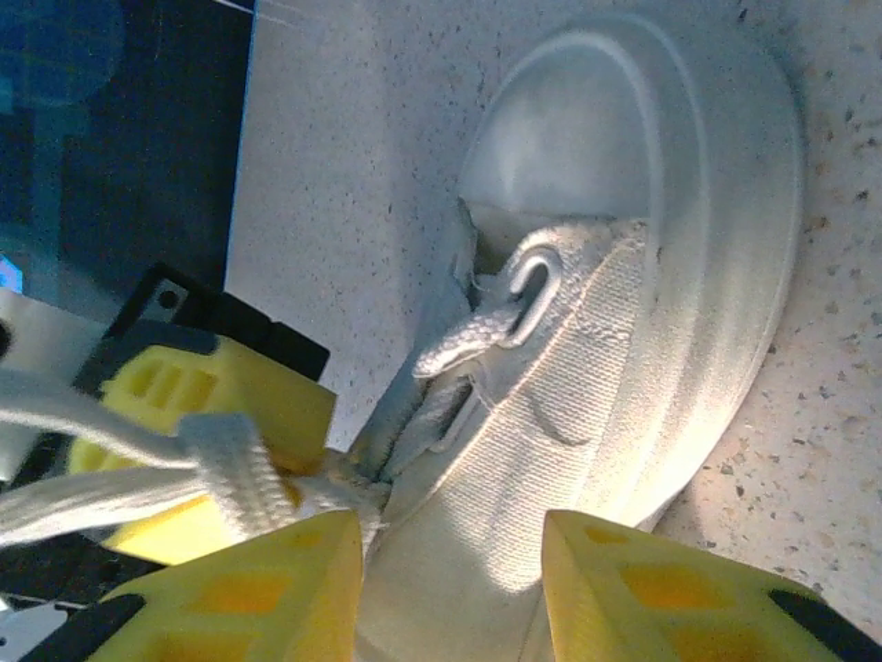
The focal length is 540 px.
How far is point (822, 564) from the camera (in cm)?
11.5
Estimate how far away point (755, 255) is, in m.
0.112
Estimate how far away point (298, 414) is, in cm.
12.4
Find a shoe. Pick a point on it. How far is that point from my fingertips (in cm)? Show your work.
Where the fingertips would meet: pixel (451, 537), depth ≈ 9.3 cm
Shoe: pixel (631, 178), depth ≈ 10.7 cm
Forward = object depth - fingertip depth = 10.7 - 9.3 = 1.4 cm
Right of the fingertips ≈ 3.6 cm
Down from the fingertips ≈ -6.6 cm
Total distance = sqrt(forward^2 + right^2 + down^2) = sqrt(1.4^2 + 3.6^2 + (-6.6)^2) = 7.6 cm
